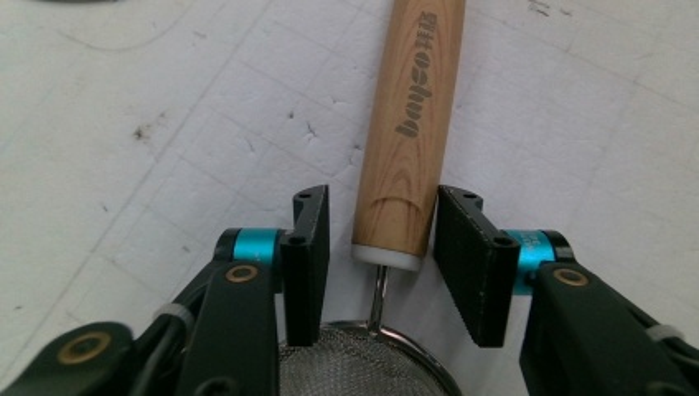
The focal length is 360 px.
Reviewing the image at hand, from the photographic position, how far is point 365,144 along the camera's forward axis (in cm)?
12.0

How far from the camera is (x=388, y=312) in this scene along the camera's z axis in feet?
0.36

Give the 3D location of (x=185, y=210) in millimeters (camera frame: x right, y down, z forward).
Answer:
(-55, 4, 119)

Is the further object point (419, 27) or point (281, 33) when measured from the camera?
point (281, 33)

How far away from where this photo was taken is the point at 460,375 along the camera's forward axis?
0.342ft

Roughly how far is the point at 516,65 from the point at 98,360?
137mm

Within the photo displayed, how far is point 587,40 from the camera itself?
0.12 meters

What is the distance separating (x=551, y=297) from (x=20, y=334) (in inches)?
5.95

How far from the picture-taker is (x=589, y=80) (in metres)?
0.12

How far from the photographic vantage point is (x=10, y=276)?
117 mm

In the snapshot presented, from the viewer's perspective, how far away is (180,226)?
118mm

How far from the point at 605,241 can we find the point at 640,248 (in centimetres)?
1.0

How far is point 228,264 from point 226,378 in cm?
2.8

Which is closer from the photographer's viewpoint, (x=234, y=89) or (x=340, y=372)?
(x=340, y=372)

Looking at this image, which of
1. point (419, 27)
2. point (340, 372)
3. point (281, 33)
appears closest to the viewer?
point (340, 372)

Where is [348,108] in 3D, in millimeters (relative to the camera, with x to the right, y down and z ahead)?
(0, -31, 123)

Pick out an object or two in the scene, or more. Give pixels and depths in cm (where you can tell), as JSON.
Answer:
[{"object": "wire mesh bowl", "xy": [355, 367]}, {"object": "handle", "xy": [416, 99], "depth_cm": 10.6}]

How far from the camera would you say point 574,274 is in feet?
0.22
